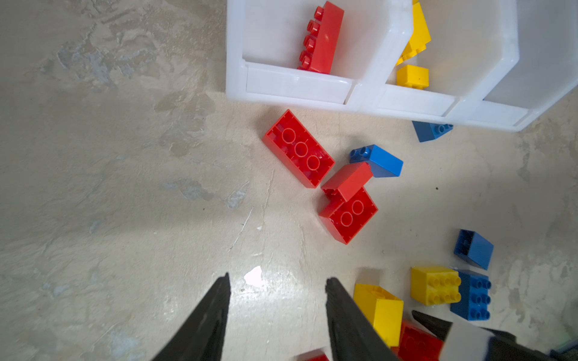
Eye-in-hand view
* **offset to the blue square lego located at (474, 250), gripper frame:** right by 23.7cm / down by 9.7cm / forward by 11.6cm
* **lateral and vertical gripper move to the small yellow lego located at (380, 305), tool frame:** right by 9.3cm / down by 9.5cm
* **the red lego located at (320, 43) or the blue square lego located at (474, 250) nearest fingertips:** the red lego
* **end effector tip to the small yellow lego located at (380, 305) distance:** 14.3cm
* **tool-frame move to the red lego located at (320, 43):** right by 3.9cm / up by 10.5cm / forward by 15.0cm
